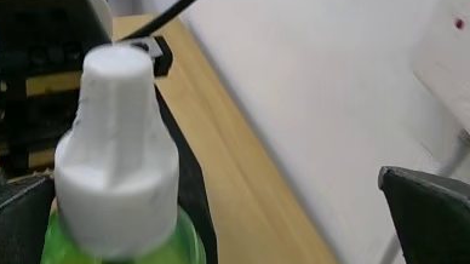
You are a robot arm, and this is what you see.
For grasp planning: is the width of the white ribbed cap seen at (116, 156) less than 1 cm? Reply YES or NO.
NO
Give the horizontal direction the white ribbed cap seen at (116, 156) has to move in to be centred in the image.
Right
